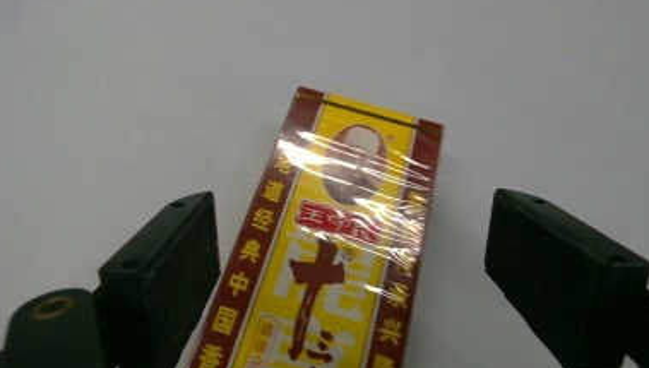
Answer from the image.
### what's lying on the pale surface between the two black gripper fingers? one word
Box

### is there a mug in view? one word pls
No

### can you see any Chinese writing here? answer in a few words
Yes, printed Chinese characters

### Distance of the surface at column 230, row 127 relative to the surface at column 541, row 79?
Approximately 16.9 centimetres.

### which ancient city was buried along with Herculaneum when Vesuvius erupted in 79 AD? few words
Pompeii

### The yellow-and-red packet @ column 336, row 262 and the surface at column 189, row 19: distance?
roughly 15.6 centimetres

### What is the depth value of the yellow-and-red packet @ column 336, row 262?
About 11.7 centimetres from the camera.

